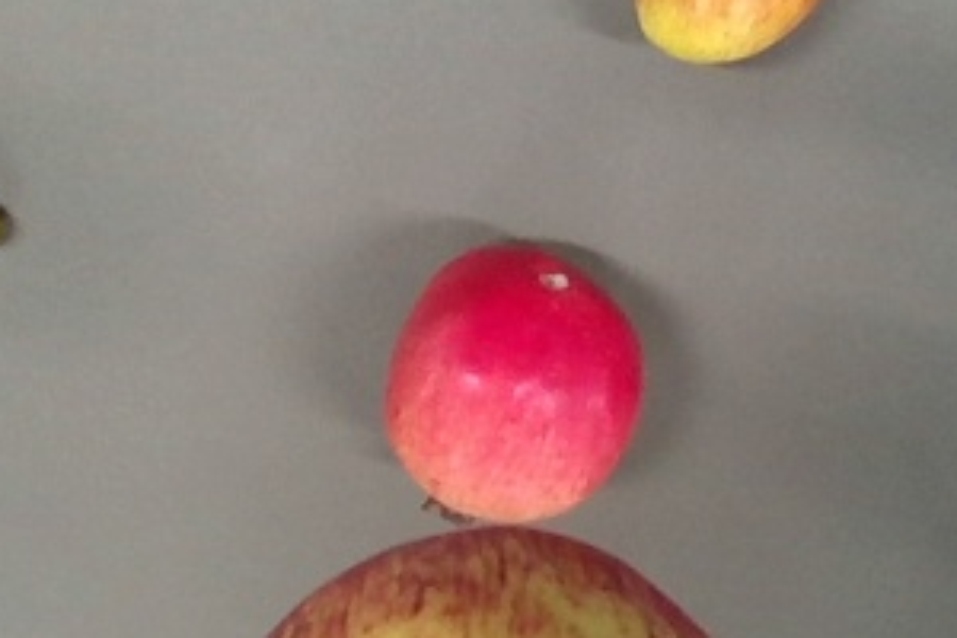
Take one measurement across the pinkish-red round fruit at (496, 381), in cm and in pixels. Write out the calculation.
True size ≈ 7.2 cm
Opposite edges: (390, 366), (640, 402)
Apparent size = √((640 − 390)² + (402 − 366)²) = 253 px
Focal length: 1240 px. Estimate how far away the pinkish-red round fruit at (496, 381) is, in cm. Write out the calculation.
Depth = focal length × true size ÷ apparent size = 1240 × 7.2 ÷ 253 = 35.3 cm
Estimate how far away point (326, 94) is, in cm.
37.9
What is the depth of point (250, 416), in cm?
41.8
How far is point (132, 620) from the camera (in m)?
0.449
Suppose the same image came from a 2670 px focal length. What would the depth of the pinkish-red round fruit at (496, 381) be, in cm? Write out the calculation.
Depth = focal length × true size ÷ apparent size = 2670 × 7.2 ÷ 253 = 76.0 cm
